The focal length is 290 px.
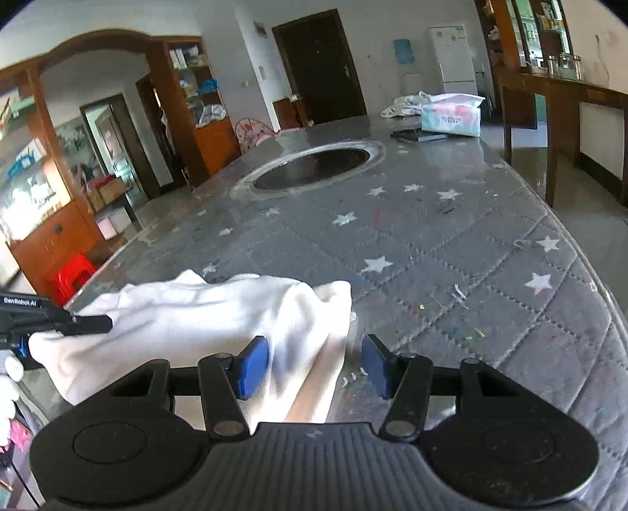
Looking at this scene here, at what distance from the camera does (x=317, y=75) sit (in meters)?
3.751

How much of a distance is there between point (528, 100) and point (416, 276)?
4.007 meters

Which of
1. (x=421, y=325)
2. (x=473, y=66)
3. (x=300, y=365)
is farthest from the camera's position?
(x=473, y=66)

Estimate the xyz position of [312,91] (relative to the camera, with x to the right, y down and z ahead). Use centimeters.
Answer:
(-0.8, -280.5, 393.4)

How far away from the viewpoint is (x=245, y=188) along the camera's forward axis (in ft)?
1.782

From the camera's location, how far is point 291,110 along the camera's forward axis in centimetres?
362.6

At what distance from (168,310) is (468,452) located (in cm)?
20.8

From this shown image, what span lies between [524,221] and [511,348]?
0.504 ft

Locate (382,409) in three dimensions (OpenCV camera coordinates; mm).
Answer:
(36, 71, 136)

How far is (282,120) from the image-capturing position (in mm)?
3653

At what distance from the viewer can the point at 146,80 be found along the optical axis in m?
3.283

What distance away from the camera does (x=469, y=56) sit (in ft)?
8.420

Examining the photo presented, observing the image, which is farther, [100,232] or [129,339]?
[100,232]

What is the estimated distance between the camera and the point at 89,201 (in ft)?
9.729

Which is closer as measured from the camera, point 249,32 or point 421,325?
point 421,325

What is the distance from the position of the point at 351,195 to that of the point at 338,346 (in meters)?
0.252

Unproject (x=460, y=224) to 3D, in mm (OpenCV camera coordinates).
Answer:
(139, -44, 248)

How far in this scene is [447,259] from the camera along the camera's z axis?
214 millimetres

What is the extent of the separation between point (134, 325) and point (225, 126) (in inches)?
154.05

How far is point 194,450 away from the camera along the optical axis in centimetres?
4.6

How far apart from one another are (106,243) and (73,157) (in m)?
3.033

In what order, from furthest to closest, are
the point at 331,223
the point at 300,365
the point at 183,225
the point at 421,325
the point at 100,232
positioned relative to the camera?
the point at 100,232, the point at 183,225, the point at 331,223, the point at 421,325, the point at 300,365
